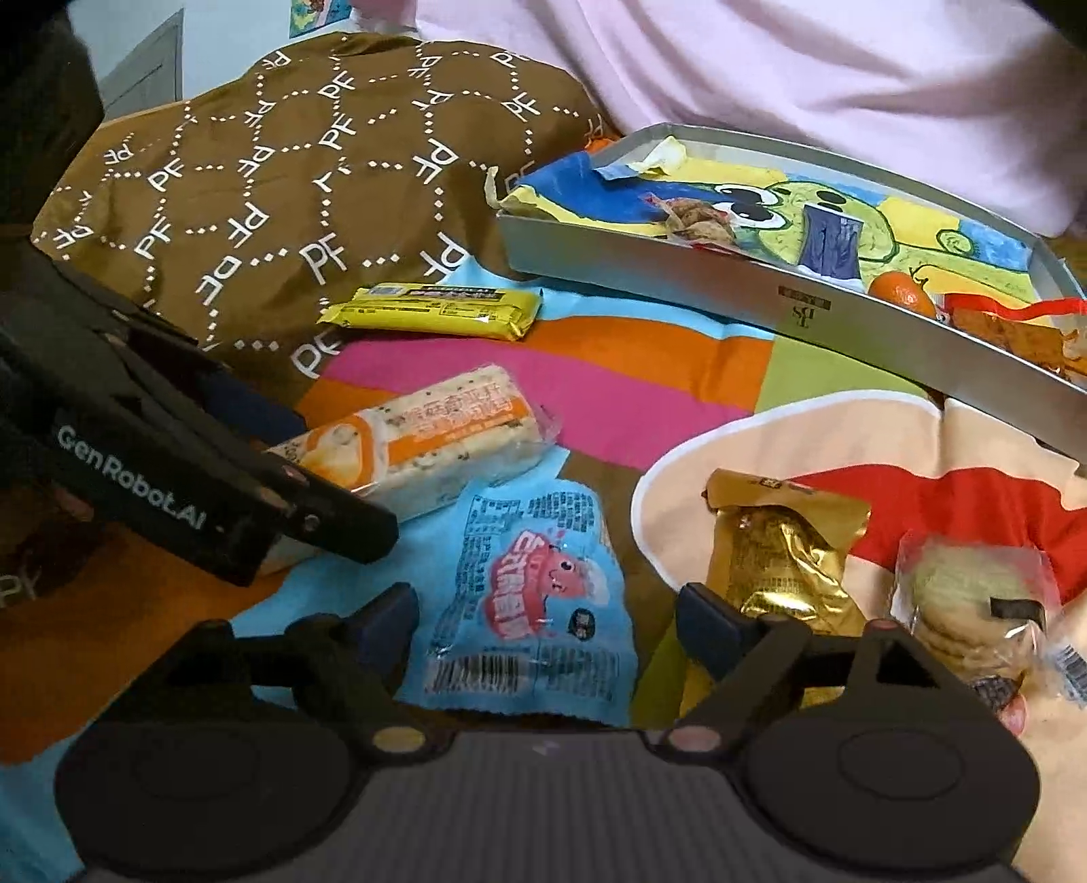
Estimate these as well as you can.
Q1. Is the blue pouch found to the left or right of the tray at <790, 301> in this wrist-cam image?
A1. left

Q2. Does the blue pouch measure over 7.6 centimeters across? (yes/no)
A2. no

Q3. Tell me if the blue pouch is up or down from the tray at <790, 301> in this photo.
A3. down

